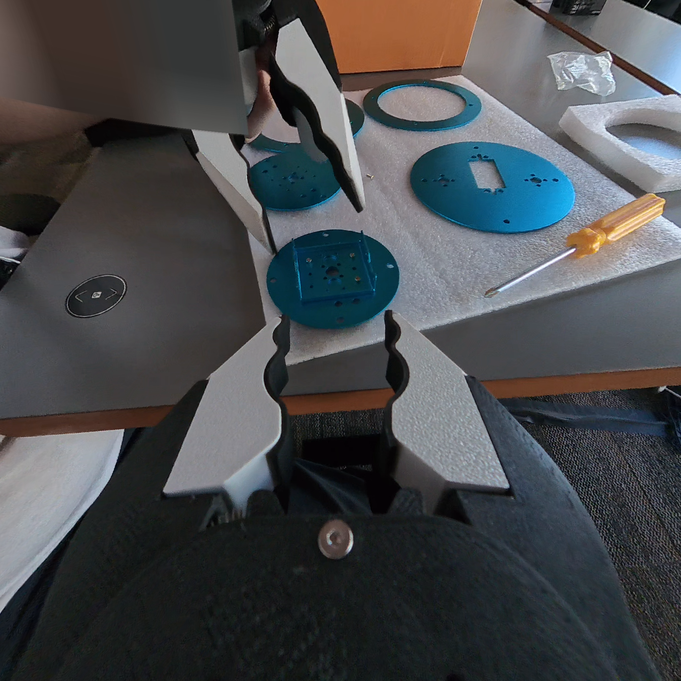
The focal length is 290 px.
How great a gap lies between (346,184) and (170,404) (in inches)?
6.42

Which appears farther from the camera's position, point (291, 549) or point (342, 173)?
point (342, 173)

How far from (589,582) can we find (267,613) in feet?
0.174

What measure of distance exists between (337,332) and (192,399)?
0.086 m

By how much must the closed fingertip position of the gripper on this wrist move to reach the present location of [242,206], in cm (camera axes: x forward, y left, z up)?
(1.5, 5.6, 6.5)

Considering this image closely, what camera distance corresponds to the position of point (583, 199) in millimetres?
211

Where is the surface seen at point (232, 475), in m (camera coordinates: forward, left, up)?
(0.064, 0.024, -0.030)

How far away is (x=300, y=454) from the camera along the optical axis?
777 millimetres

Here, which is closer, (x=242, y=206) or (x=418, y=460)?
(x=418, y=460)

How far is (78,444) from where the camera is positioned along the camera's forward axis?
20.3 centimetres

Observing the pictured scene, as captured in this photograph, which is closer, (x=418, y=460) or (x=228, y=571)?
(x=228, y=571)

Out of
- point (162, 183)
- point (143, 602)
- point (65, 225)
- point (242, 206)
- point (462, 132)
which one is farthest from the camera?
point (462, 132)

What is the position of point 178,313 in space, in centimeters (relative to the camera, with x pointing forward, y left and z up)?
(16.9, 9.6, 1.6)

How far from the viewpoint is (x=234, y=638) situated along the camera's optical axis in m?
0.040

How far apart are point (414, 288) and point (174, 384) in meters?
0.142

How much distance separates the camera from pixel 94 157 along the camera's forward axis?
0.266 m

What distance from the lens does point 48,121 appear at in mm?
252

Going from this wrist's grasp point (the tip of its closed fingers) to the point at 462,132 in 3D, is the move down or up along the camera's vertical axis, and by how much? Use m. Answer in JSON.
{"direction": "up", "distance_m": 0.180}

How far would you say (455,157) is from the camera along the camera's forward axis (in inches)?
9.49

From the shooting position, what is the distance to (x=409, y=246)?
190 millimetres

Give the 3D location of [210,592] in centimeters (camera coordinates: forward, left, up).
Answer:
(4.4, 2.0, -3.9)

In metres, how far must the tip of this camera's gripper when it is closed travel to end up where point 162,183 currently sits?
0.207

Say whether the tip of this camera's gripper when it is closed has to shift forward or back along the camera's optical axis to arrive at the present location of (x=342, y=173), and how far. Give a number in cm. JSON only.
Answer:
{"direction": "forward", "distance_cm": 2.5}

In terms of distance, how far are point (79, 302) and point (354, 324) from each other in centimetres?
16.9

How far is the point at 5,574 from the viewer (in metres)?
0.185

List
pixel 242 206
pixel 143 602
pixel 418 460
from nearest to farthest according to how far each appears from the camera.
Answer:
pixel 143 602, pixel 418 460, pixel 242 206

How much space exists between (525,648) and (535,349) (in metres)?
0.142
